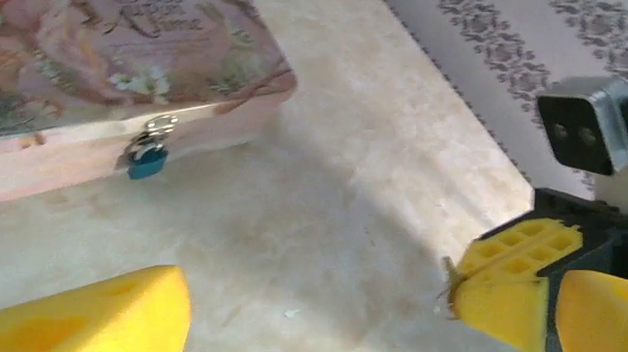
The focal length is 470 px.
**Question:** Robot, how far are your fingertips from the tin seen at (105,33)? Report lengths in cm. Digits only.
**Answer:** 29.5

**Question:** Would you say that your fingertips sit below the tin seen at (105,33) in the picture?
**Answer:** yes

